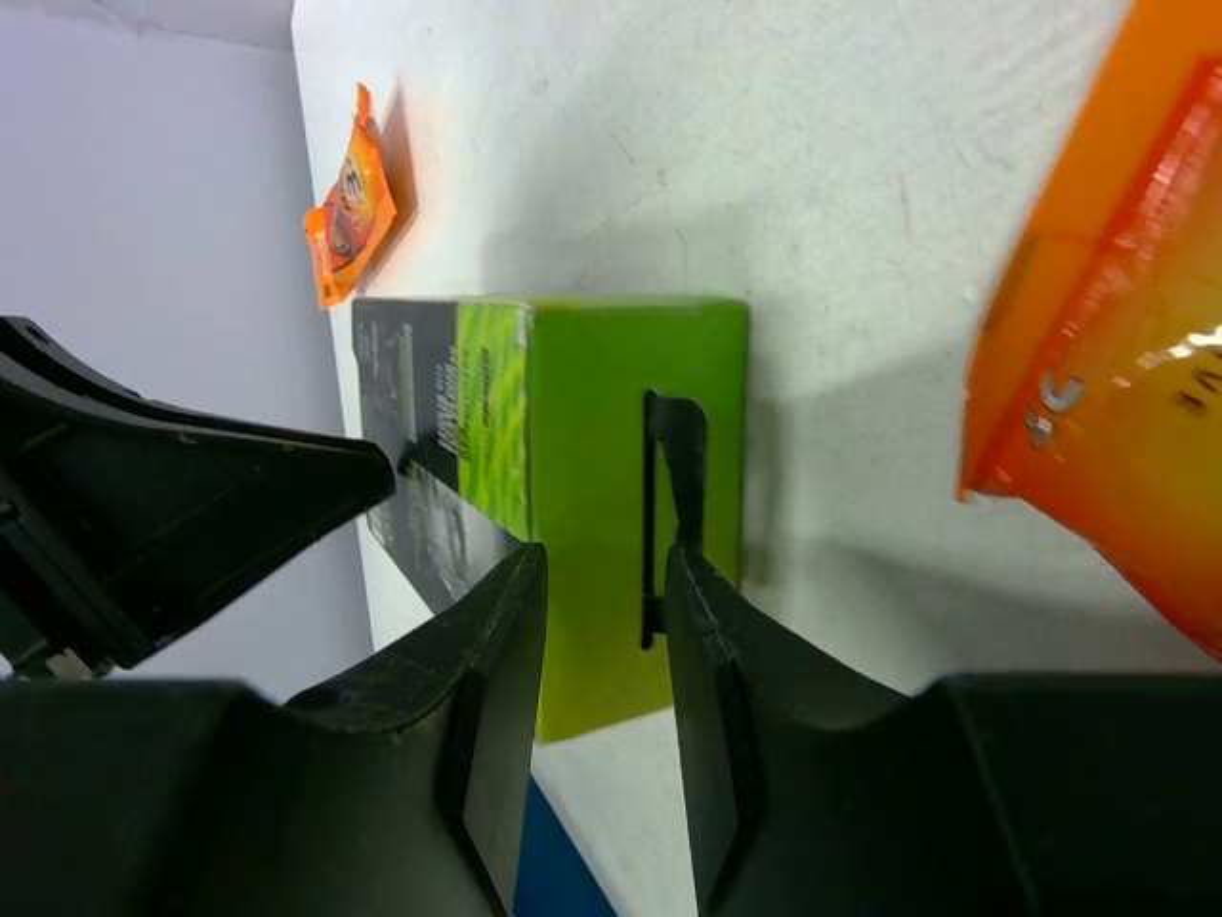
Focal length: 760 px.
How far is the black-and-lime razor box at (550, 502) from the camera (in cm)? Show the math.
Real size ~ 9.4 cm
Endpoints: (550, 297), (550, 740)
Apparent size = 740 - 297 = 443 px
Depth = focal length * real size / apparent size = 760 * 9.4 / 443 = 16.1 cm
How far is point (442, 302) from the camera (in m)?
0.194
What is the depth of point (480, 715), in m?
0.082
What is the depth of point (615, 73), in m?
0.210
